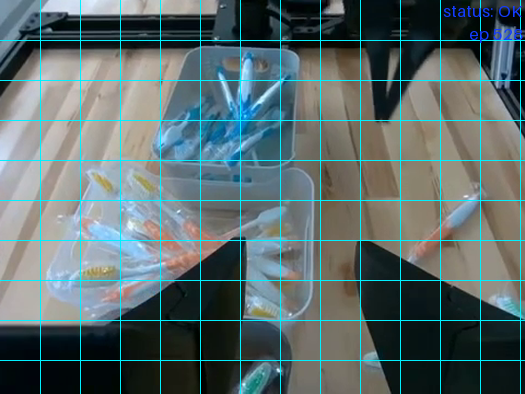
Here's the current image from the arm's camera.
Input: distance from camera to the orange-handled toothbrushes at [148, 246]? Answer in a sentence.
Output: I'd estimate 0.294 m.
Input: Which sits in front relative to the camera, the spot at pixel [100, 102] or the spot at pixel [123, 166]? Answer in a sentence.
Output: The closer one is the spot at pixel [123, 166].
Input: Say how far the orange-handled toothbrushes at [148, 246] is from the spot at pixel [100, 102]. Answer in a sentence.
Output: I get 0.317 m.
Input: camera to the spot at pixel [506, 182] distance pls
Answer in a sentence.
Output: The camera is 0.410 m from the spot at pixel [506, 182].
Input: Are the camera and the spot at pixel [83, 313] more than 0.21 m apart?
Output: yes
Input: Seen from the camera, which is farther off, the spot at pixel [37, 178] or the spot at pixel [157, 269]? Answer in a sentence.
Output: It would be the spot at pixel [37, 178].
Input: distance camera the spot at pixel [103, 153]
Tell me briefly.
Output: Estimated at 0.454 m.
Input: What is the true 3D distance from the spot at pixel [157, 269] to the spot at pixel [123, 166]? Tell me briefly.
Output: Best guess: 0.106 m.
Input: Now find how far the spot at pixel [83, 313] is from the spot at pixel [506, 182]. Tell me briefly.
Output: 0.479 m or so.
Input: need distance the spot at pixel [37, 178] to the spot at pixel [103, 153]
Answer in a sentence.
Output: It's about 0.079 m.
